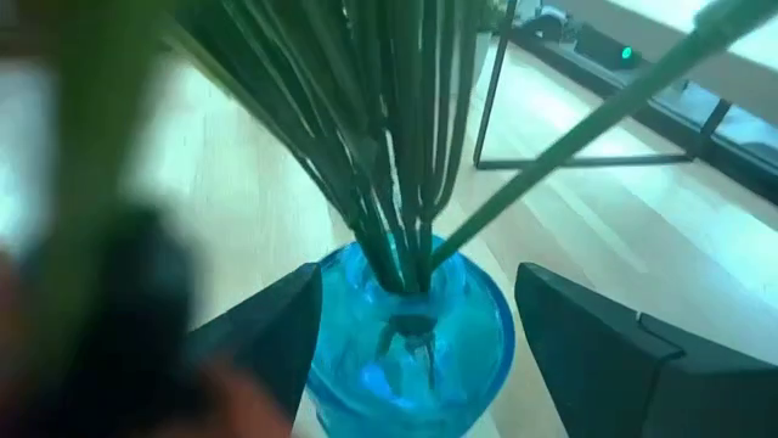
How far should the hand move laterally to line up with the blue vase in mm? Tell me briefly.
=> Maybe 3mm to the left.
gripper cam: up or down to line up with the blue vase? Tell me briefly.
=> Down, toward the blue vase.
